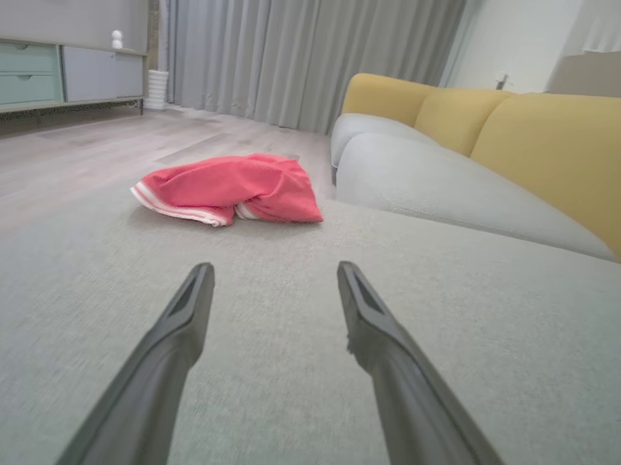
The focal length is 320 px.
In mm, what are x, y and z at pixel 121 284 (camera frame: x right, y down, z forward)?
(-142, 39, 223)

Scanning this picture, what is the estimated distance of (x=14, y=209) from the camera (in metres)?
0.919

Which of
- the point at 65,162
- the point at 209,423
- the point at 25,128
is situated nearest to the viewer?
the point at 209,423

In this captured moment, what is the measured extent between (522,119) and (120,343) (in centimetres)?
156.9

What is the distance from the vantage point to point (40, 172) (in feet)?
3.937

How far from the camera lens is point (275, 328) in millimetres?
219

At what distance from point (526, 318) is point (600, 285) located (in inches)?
7.22

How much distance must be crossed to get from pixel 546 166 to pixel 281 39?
2.979 metres

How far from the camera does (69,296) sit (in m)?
0.201

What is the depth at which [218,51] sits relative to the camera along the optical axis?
130.56 inches

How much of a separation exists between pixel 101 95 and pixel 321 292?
2511 millimetres

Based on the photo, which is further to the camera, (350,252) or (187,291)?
(350,252)

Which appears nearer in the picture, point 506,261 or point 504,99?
point 506,261

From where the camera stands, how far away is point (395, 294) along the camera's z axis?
0.937ft

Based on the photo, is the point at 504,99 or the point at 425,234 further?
the point at 504,99

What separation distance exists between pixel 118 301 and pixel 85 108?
2.953 meters

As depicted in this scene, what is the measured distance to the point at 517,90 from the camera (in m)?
1.975

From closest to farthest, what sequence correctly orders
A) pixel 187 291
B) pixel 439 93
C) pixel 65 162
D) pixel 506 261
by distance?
pixel 187 291 → pixel 506 261 → pixel 65 162 → pixel 439 93

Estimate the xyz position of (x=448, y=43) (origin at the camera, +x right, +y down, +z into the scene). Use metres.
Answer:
(1.332, -1.835, 3.259)

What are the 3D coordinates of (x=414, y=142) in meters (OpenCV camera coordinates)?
(0.459, -0.398, 1.477)

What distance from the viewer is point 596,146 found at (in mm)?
934

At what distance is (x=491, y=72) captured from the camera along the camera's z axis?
7.659ft

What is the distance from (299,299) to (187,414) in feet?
0.392
